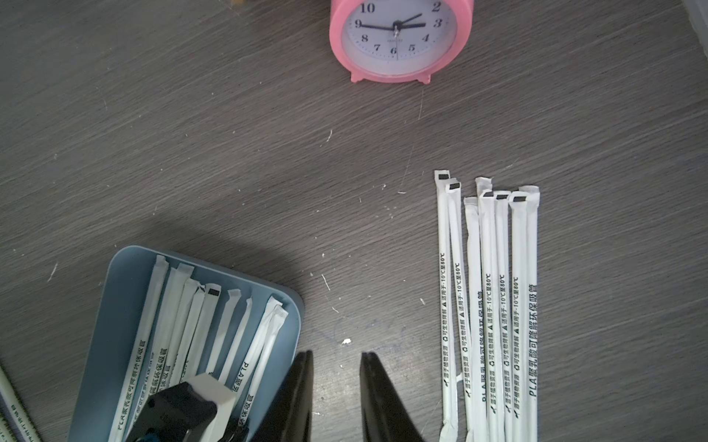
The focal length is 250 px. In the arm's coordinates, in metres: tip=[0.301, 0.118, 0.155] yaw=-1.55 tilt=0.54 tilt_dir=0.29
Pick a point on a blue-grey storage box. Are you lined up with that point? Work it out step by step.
Blue-grey storage box: pixel (134, 260)
Going straight down, the gripper lands at: (368, 287)
Offset right in the image ≈ -0.219 m
Offset up in the image ≈ 0.022 m
Image right, in the arm's axes = (cos(yaw), sin(yaw)) = (cos(-1.55), sin(-1.55)) = (0.021, -1.000)
Image up, in the arm's axes = (-sin(yaw), cos(yaw)) = (1.000, 0.021)
Move = offset right × image right + offset up × image up = -0.219 × (0.021, -1.000) + 0.022 × (1.000, 0.021) = (0.017, 0.219) m
New position = tip + move = (0.301, 0.118) + (0.017, 0.219) = (0.318, 0.337) m
Distance to move = √(0.017² + 0.219²) = 0.220 m
Lined up (within 0.02 m)? 0.220 ≥ 0.02, so no
